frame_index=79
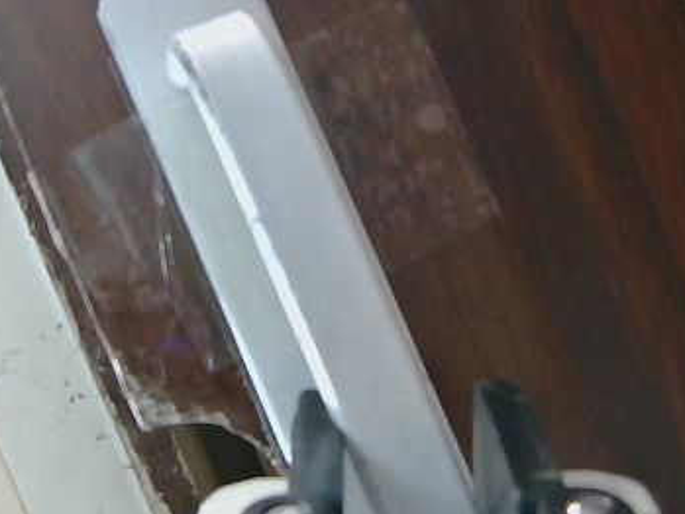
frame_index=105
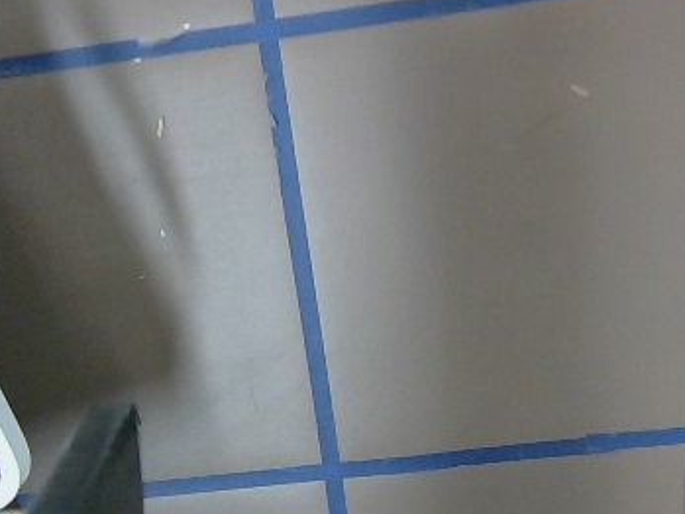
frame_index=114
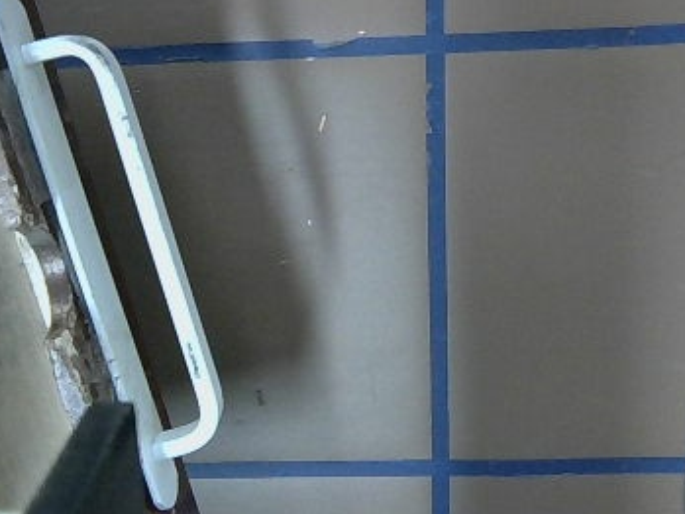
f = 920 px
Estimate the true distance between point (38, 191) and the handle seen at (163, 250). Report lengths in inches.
Roughly 1.9 inches.
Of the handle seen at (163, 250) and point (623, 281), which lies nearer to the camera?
The handle seen at (163, 250).
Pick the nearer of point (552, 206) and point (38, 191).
Point (38, 191).
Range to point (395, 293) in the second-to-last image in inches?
Roughly 18.4 inches.
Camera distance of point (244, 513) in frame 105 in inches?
Roughly 20.1 inches.
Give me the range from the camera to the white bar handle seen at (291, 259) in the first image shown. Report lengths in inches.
Roughly 5.2 inches.
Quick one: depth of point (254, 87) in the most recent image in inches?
Roughly 18.6 inches.
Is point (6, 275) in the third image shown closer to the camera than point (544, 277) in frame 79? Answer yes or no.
No.
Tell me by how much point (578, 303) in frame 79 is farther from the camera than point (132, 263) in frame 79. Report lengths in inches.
Roughly 3.3 inches.
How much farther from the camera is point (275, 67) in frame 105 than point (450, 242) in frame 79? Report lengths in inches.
10.1 inches.
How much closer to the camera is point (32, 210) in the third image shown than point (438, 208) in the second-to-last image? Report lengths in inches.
5.2 inches.
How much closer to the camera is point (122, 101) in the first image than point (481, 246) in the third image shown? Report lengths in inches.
12.7 inches.
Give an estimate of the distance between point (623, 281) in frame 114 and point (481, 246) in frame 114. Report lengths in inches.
Roughly 3.0 inches.
